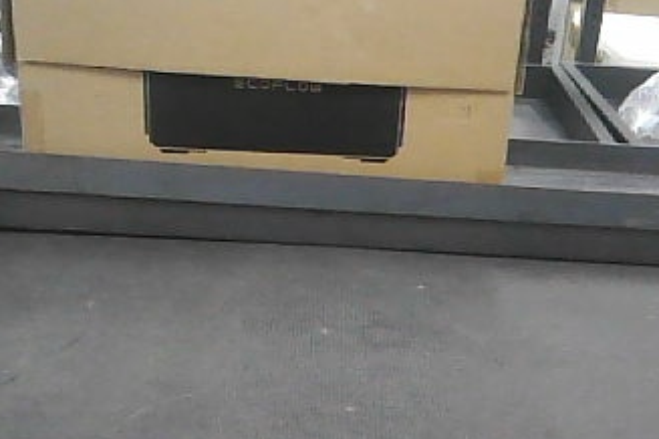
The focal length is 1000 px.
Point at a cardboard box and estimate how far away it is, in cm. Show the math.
Pixel: (182, 21)
Endpoints: (14, 17), (518, 54)
Size in pixels = sqrt((518 - 14)^2 + (54 - 17)^2) = 505 px
Physical size ≈ 44.6 cm
Distance from the camera = focal length * physical size / size in pixels = 1000 * 44.6 / 505 = 88.3 cm
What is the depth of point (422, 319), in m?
0.842
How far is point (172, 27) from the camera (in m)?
0.881
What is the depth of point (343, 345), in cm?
79.1
